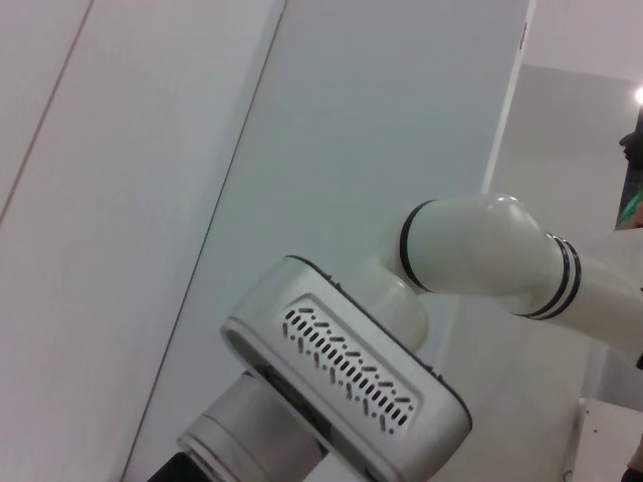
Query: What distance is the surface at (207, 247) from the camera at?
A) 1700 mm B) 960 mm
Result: B
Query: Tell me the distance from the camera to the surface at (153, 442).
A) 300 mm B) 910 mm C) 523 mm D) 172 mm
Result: B
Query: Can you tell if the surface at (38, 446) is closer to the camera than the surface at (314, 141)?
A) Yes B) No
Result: A
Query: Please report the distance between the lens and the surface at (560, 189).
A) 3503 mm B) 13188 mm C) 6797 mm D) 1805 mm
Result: D
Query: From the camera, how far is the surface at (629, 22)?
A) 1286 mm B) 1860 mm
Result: B
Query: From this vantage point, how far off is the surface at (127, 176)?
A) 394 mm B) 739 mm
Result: B
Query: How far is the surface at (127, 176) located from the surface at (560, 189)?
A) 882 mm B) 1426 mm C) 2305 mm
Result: B
